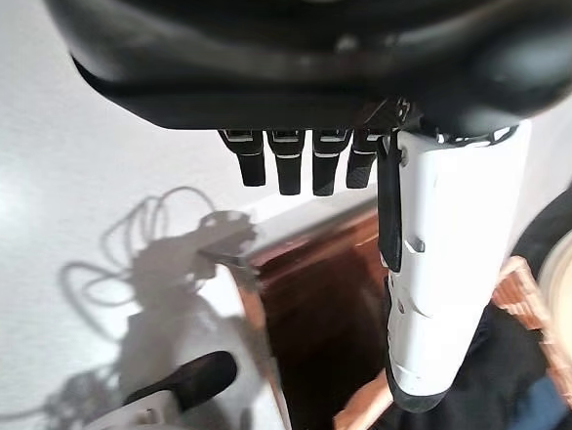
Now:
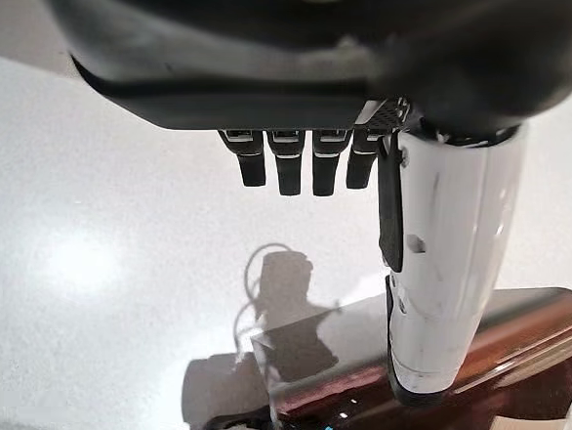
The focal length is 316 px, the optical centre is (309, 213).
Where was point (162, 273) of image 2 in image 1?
[106, 175]
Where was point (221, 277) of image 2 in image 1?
[170, 177]
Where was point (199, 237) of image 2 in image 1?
[140, 139]
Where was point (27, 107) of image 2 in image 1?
out of view
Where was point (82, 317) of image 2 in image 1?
[24, 223]
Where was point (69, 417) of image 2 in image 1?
[37, 315]
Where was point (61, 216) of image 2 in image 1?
out of view
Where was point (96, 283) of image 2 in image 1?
[31, 189]
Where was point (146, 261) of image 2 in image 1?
[85, 164]
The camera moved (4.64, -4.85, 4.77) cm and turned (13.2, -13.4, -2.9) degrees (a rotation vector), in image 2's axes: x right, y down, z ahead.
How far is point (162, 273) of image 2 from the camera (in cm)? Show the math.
Same point in image 1: (106, 175)
Lens distortion: small
With the camera's turn undone = (106, 175) rotated by (-13.2, 13.4, 2.9) degrees = (199, 241)
Shift in x = 199 - 162 = 37 px
Pixels from centre = 199 - 309 = -110 px
Depth = (focal length * move right - pixels from centre * move ahead) / shift = (316 * 4.64 - (-110) * 4.77) / 37 = (1466.24 - (-524.7)) / 37 = 1990.94 / 37 = 53.8 cm
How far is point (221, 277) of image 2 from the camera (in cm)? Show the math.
Same point in image 1: (170, 177)
Lens distortion: small
With the camera's turn undone = (170, 177) rotated by (-13.2, 13.4, 2.9) degrees = (252, 246)
Shift in x = 252 - 221 = 31 px
Pixels from centre = 252 - 309 = -57 px
Depth = (focal length * move right - pixels from centre * move ahead) / shift = (316 * 4.64 - (-57) * 4.77) / 31 = (1466.24 - (-271.89)) / 31 = 1738.13 / 31 = 56.1 cm
